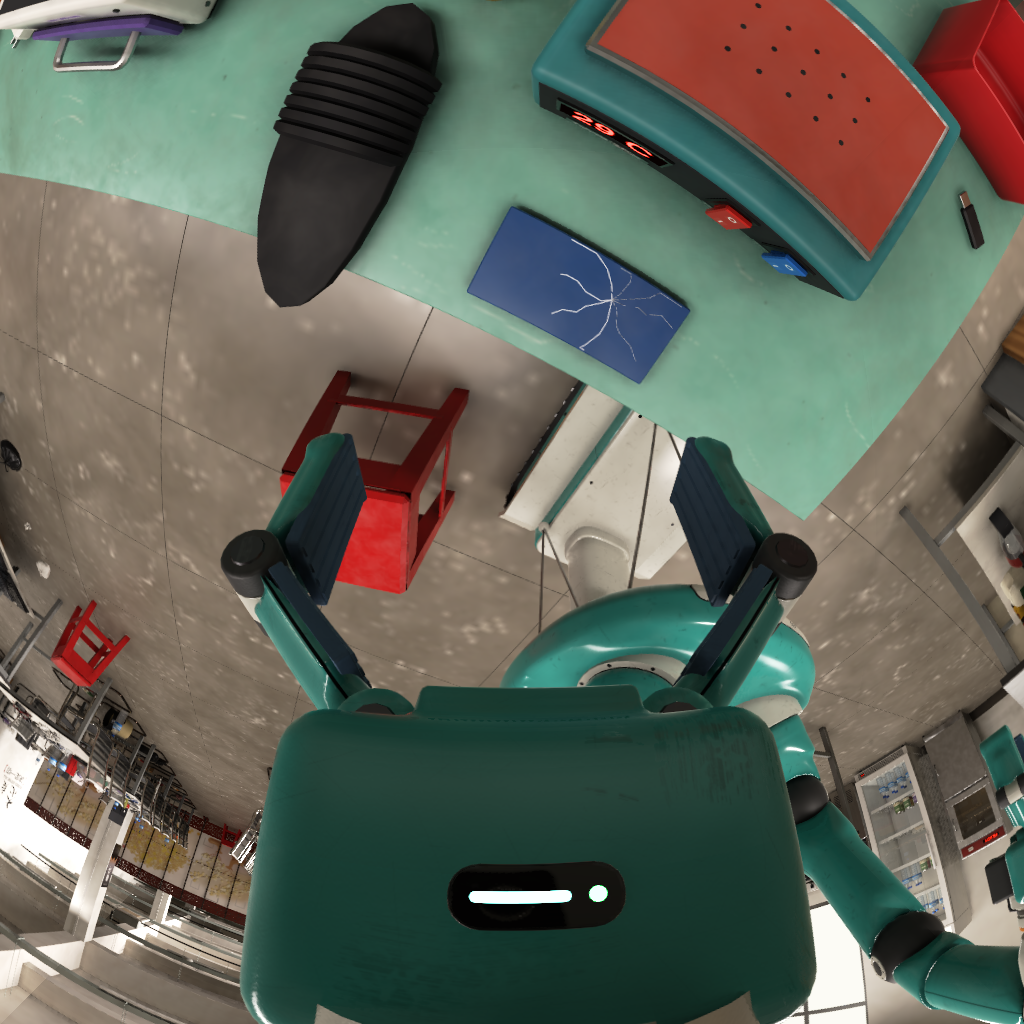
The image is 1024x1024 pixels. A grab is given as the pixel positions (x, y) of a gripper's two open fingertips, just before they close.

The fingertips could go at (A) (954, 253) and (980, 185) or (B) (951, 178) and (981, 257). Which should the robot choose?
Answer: B

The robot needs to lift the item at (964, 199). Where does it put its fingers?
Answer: [[956, 233], [979, 208]]

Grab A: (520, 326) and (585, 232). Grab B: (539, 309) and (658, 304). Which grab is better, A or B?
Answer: A

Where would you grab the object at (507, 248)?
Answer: [[550, 344], [611, 244]]

